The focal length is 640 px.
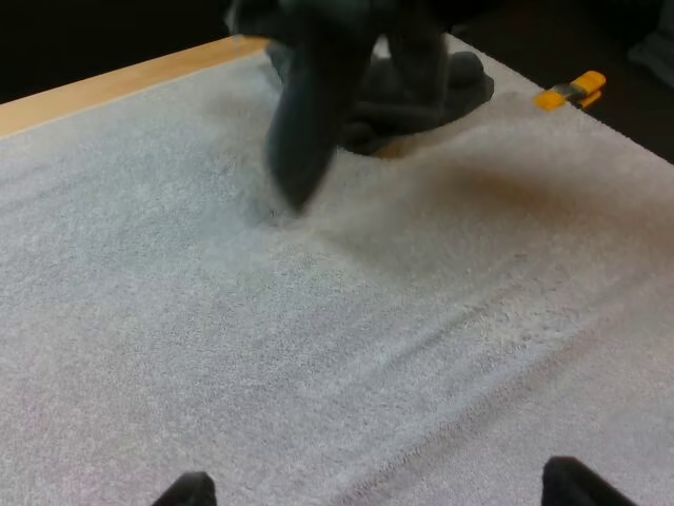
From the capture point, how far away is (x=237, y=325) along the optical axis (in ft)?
1.613

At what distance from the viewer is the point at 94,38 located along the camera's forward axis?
85.0 cm

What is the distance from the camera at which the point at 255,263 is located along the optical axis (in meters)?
0.537

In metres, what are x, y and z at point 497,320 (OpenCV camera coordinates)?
(0.116, 0.045, 0.512)

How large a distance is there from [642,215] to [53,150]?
0.563 meters

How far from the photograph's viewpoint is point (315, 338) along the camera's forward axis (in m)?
0.488

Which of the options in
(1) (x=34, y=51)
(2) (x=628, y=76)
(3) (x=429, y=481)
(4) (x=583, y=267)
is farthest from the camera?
(2) (x=628, y=76)

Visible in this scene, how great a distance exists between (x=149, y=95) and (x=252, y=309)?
31.5 cm

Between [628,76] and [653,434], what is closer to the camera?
[653,434]

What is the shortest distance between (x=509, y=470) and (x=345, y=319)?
162mm

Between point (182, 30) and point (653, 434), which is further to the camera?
point (182, 30)

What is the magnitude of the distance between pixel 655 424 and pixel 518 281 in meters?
0.149

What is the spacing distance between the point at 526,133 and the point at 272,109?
0.894 feet

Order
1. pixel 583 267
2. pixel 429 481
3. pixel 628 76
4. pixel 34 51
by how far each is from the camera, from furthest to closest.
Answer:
pixel 628 76 > pixel 34 51 > pixel 583 267 > pixel 429 481

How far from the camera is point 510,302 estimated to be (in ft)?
1.726

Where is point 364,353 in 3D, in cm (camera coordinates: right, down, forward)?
(1.0, 6.7, 48.2)

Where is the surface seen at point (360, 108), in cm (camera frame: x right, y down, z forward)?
(0.9, -16.1, 66.2)

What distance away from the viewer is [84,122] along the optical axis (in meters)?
0.648

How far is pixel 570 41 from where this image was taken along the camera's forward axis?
1.282 meters

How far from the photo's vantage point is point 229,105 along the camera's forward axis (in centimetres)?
68.6

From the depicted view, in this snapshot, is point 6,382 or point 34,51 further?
point 34,51

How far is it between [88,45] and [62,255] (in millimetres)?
440

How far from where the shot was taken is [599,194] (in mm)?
628
